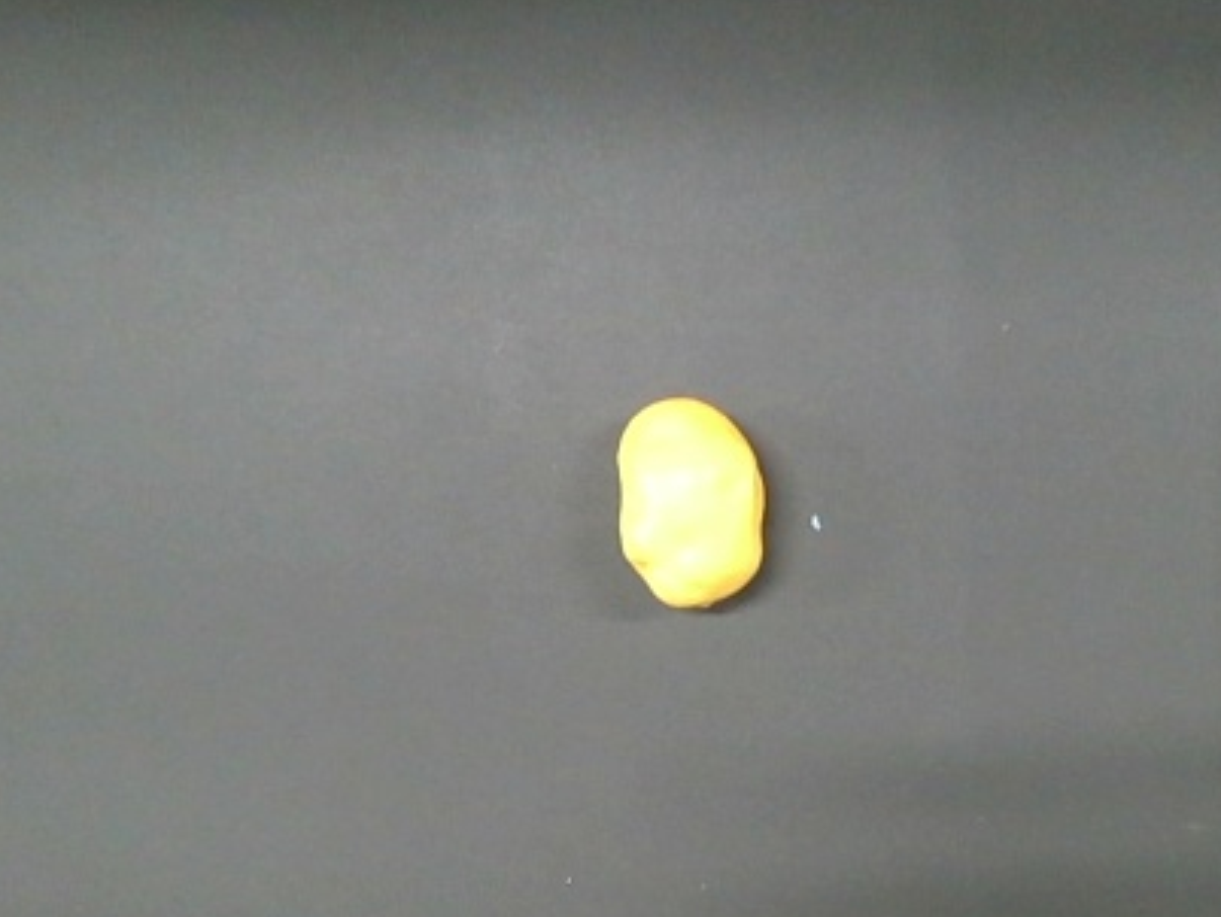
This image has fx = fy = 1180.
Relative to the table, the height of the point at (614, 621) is 0.0 in.
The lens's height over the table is 22.2 in.
